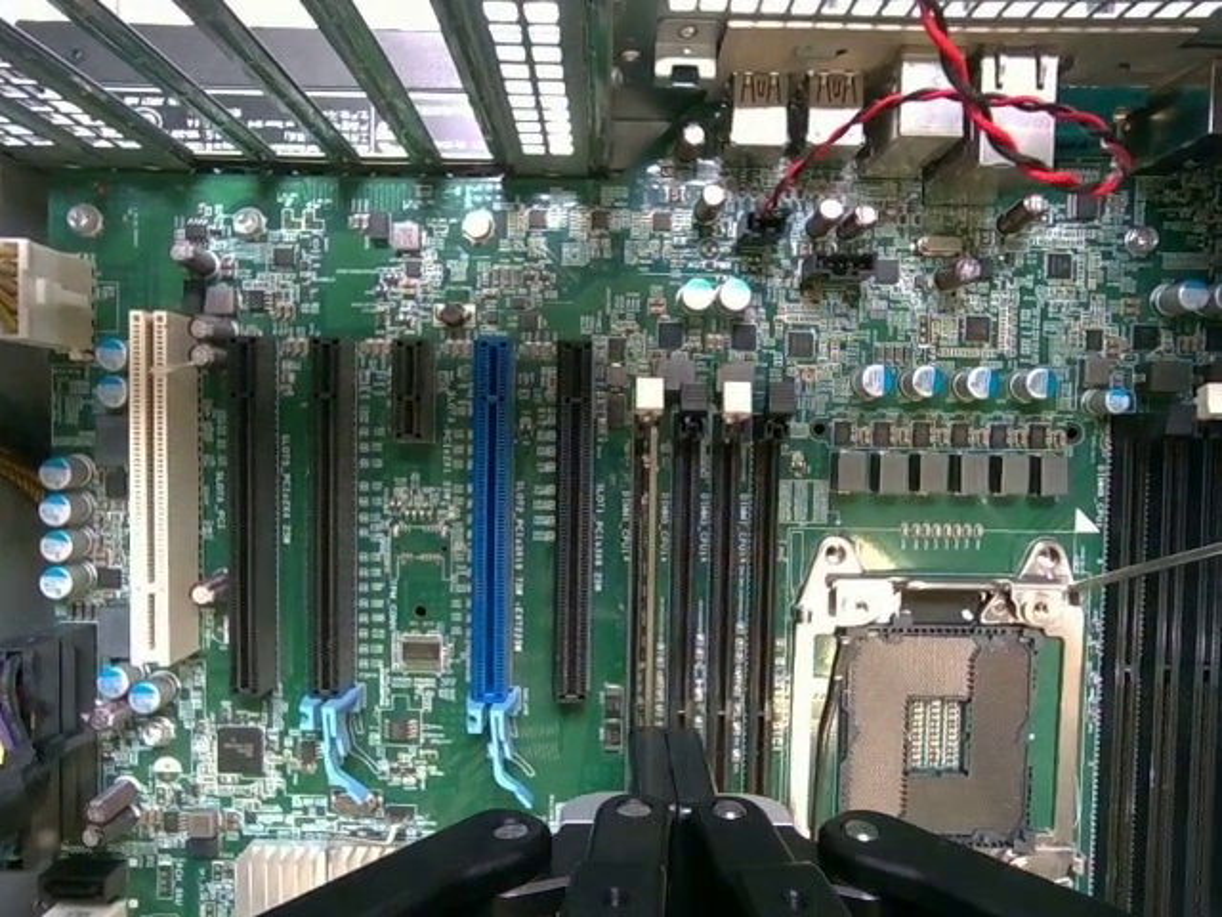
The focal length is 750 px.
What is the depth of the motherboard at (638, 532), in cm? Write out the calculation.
Actual size ≈ 27.3 cm
Endpoints: (45, 548), (1106, 521)
Size in the image = √((1106 - 45)² + (548 - 521)²) = 1061 px
Distance from the camera = focal length · actual size / size in the image = 750 · 27.3 / 1061 = 19.3 cm
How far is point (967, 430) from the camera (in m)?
0.195
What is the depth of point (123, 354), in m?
0.185
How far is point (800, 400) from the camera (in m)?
0.195
